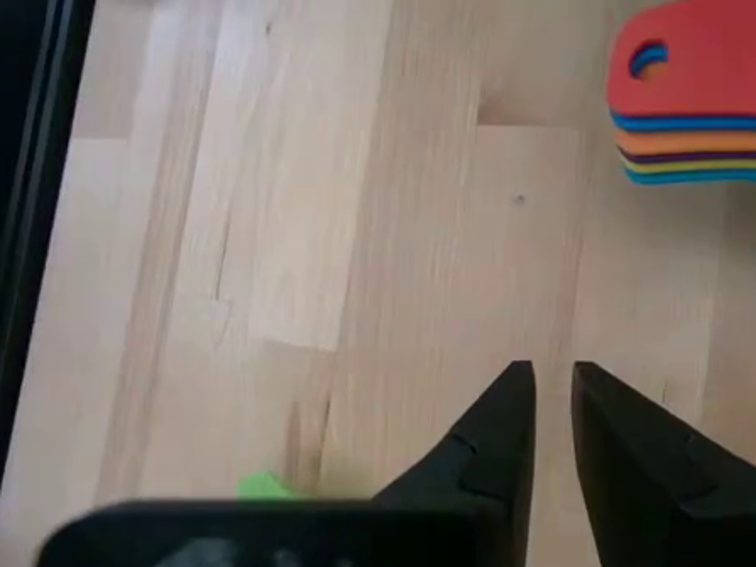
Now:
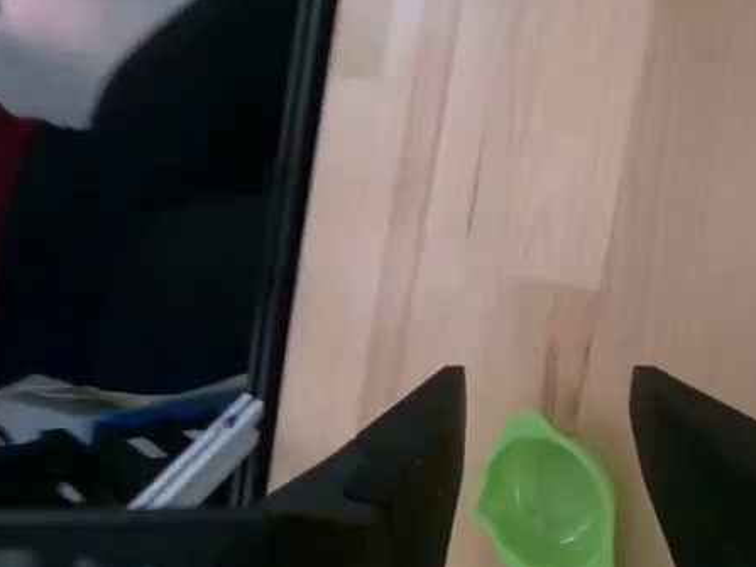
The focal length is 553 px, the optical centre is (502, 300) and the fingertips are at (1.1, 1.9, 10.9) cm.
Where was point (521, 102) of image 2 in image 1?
[266, 174]
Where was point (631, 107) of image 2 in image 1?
[361, 185]
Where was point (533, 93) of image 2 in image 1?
[277, 167]
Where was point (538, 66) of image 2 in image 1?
[281, 143]
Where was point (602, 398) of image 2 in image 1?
[341, 456]
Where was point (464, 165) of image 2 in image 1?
[212, 229]
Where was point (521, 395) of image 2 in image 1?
[267, 452]
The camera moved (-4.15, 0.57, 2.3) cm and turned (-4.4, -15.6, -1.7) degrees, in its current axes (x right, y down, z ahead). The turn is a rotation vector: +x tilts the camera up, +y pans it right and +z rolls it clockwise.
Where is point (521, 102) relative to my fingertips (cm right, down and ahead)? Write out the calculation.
Match in image 1: (266, 174)
Lens distortion: small
Corrected for the turn = (266, 174) rotated by (4.4, 15.6, 1.7) degrees = (430, 135)
Shift in x = 430 - 521 = -91 px
Pixels from centre = 430 - 502 = -72 px
Depth = (focal length × move right - pixels from centre × move ahead) / shift = (553 × (-4.15) - (-72) × 2.3) / (-91) = (-2294.95 - (-165.6)) / (-91) = -2129.35 / (-91) = 23.4 cm
Right of the camera = (x - centre x) × depth / focal length = (521 - 502) × 23.4 / 553 = 0.8 cm
Down from the camera = (y - centre y) × depth / focal length = (102 - 300) × 23.4 / 553 = -8.4 cm
From the fingertips = (right, down, depth) - fingertips = (0.8, -8.4, 23.4) - (1.1, 1.9, 10.9) = (-0.3, -10.3, 12.5) cm
Is that point where the fingertips would close? no
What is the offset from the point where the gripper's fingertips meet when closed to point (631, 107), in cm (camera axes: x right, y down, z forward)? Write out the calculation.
Match in image 1: (361, 185)
Lens distortion: small
Corrected for the turn = (361, 185) rotated by (4.4, 15.6, 1.7) degrees = (517, 142)
Shift in x = 517 - 631 = -114 px
Pixels from centre = 517 - 502 = 15 px
Depth = (focal length × move right - pixels from centre × move ahead) / shift = (553 × (-4.15) - 15 × 2.3) / (-114) = (-2294.95 - 34.5) / (-114) = -2329.45 / (-114) = 20.4 cm
Right of the camera = (x - centre x) × depth / focal length = (631 - 502) × 20.4 / 553 = 4.8 cm
Down from the camera = (y - centre y) × depth / focal length = (107 - 300) × 20.4 / 553 = -7.1 cm
From the fingertips = (right, down, depth) - fingertips = (4.8, -7.1, 20.4) - (1.1, 1.9, 10.9) = (3.7, -9.0, 9.5) cm
Is that point where the fingertips would close? no
